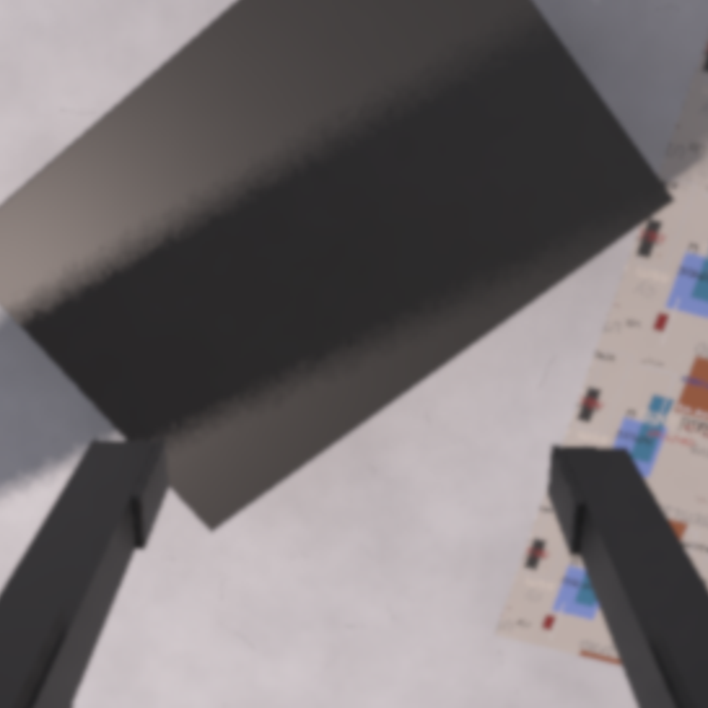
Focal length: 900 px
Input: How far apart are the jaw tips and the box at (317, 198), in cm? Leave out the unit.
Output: 19.1
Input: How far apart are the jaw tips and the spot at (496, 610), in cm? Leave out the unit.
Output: 30.3
